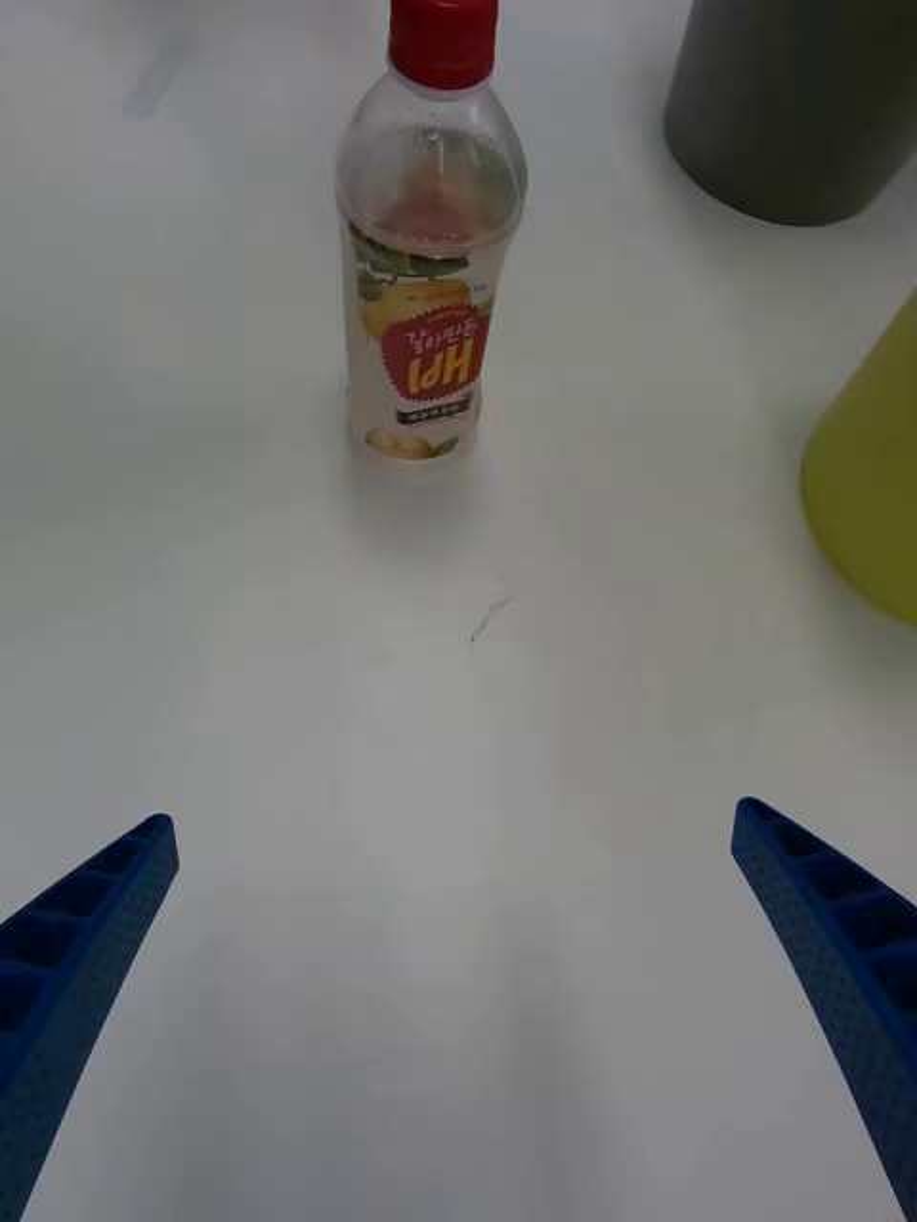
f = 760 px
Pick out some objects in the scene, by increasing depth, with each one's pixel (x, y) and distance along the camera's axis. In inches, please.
plastic bottle with red cap: [432, 174], 9.2 in
yellow-green cup: [858, 478], 13.8 in
dark gray cup: [784, 111], 16.3 in

